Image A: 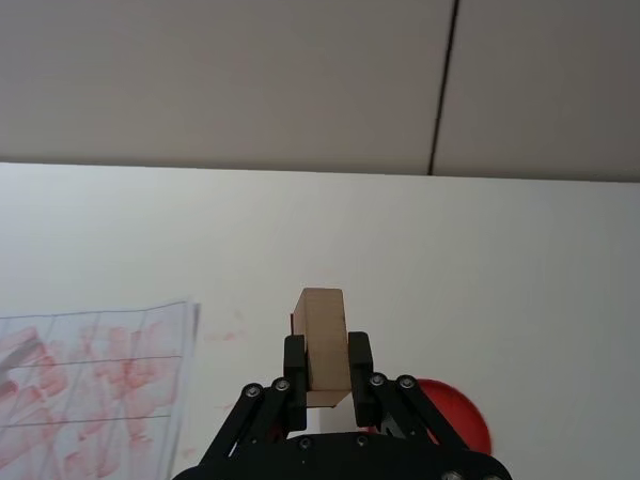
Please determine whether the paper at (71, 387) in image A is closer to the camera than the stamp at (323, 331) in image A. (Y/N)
N
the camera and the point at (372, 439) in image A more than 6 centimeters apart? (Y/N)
Y
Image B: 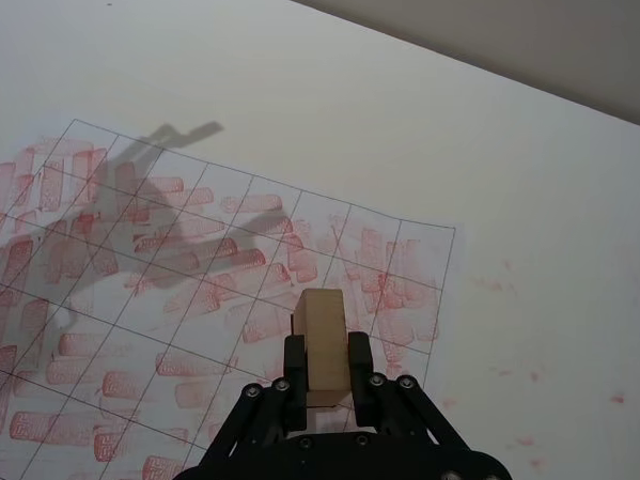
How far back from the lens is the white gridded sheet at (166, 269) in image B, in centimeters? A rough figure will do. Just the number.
24
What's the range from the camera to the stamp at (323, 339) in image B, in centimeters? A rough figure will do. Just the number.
17
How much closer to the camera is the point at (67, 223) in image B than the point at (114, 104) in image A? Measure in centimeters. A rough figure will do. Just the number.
13
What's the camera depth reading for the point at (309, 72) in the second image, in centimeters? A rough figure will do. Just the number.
31
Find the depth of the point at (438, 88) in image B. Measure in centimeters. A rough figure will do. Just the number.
31
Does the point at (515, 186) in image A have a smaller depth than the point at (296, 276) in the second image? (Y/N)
N
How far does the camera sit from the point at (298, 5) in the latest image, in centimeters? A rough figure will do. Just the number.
35
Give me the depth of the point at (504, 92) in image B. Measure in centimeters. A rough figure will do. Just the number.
31
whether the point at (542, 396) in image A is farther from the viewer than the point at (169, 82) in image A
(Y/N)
N
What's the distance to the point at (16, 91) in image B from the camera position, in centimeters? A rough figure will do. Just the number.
30
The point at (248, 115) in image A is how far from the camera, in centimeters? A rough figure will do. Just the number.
36
